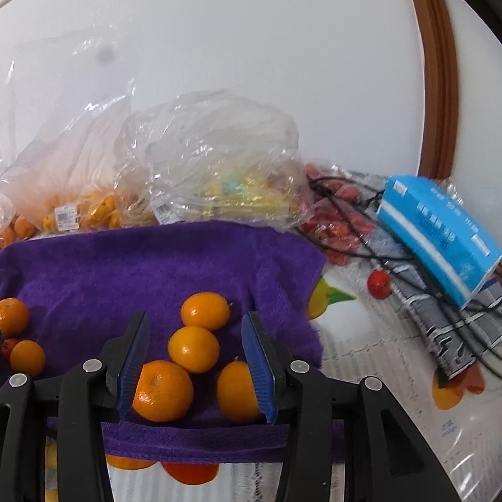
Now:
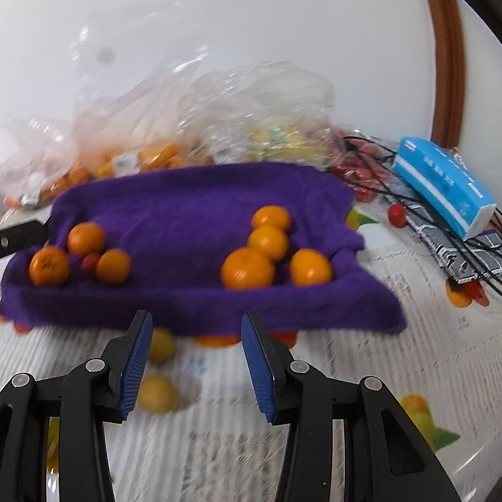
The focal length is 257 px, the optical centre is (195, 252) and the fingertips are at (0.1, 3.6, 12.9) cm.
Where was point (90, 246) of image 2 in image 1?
[11, 326]
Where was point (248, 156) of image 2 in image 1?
[195, 214]
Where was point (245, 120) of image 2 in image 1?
[190, 167]
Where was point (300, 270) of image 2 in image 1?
[227, 396]
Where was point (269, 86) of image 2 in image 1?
[214, 124]
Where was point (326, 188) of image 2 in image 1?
[287, 256]
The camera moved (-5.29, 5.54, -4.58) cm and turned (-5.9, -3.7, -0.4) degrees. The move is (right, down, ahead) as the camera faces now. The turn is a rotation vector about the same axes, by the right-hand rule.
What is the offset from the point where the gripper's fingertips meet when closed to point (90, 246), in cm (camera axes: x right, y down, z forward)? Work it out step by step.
Same point in image 1: (11, 326)
Lens distortion: too large to triangulate
Depth ≈ 25.5 cm
Right of the camera ≈ -11.1 cm
Down from the camera ≈ -0.7 cm
From the fingertips = (right, down, depth) - fingertips = (-11.1, -0.7, 25.5) - (0.1, 3.6, 12.9) = (-11.2, -4.3, 12.6) cm
Between the fingers? no
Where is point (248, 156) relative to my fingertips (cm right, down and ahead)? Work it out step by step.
Same point in image 1: (195, 214)
Lens distortion: too large to triangulate
Depth ≈ 31.7 cm
Right of the camera ≈ 7.0 cm
Down from the camera ≈ -12.7 cm
From the fingertips = (right, down, depth) - fingertips = (7.0, -12.7, 31.7) - (0.1, 3.6, 12.9) = (6.9, -16.3, 18.8) cm
Between the fingers? no
